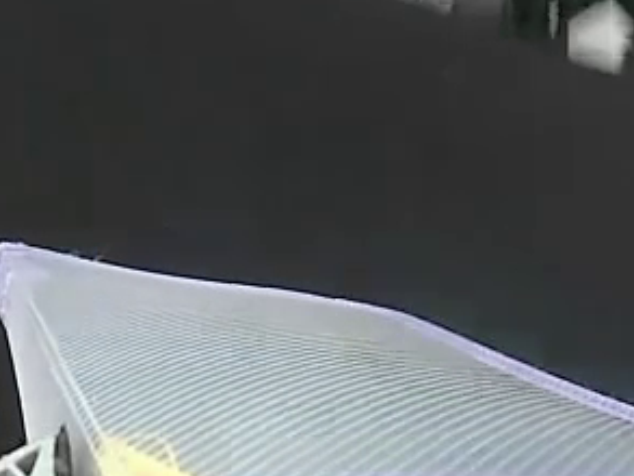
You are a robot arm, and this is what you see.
distant one of point <78, 446>, point <280, 65> ... point <280, 65>
point <559, 245> z distance from camera ... 44.9 centimeters
sensor-to-point <230, 197> distance ... 40.6 centimeters
point <468, 35> depth estimate ... 50.2 centimeters
distance camera to point <128, 85> ... 41.9 centimeters
